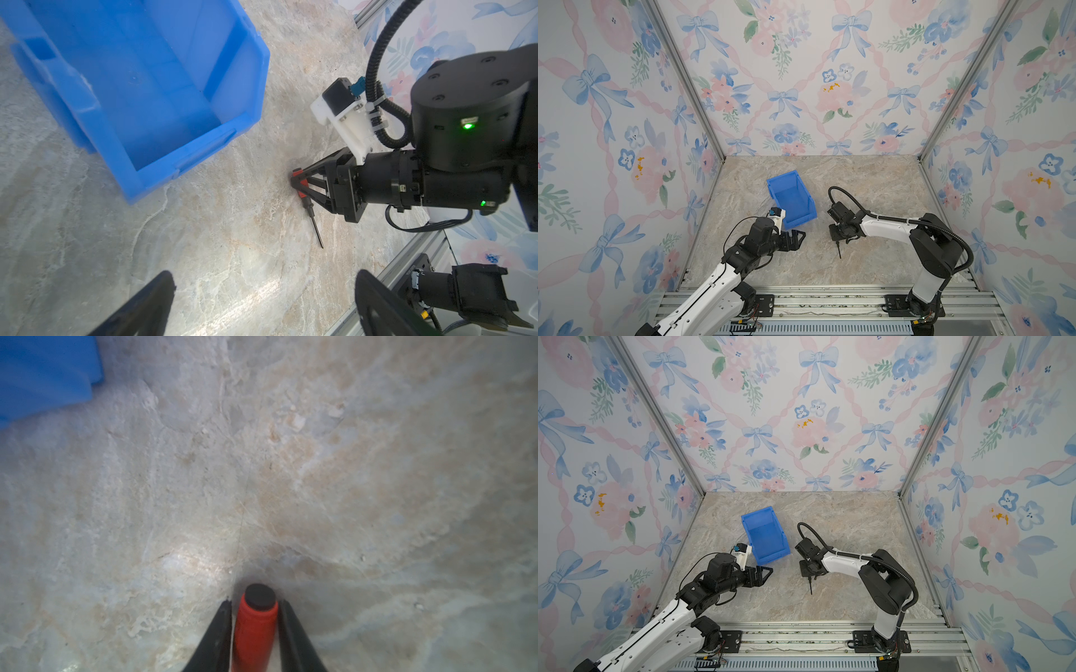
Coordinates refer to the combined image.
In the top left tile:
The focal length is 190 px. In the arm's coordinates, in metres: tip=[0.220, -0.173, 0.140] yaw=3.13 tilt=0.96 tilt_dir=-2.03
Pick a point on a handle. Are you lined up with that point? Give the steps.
Handle: pixel (303, 183)
Spot straight below the gripper: (198, 264)
Offset right in the image ≈ 0.135 m
Offset up in the image ≈ 0.098 m
Image right, in the arm's axes = (cos(yaw), sin(yaw)) = (cos(3.13), sin(3.13)) = (-1.000, 0.012)
Image up, in the arm's axes = (-sin(yaw), cos(yaw)) = (-0.012, -1.000)
Move = offset right × image right + offset up × image up = 0.135 × (-1.000, 0.012) + 0.098 × (-0.012, -1.000) = (-0.136, -0.096) m
New position = tip + move = (0.220, -0.173) + (-0.136, -0.096) = (0.084, -0.269) m
Distance to move = √((-0.136)² + (-0.096)²) = 0.166 m
Lined up (within 0.02 m)? 0.166 ≥ 0.02, so no
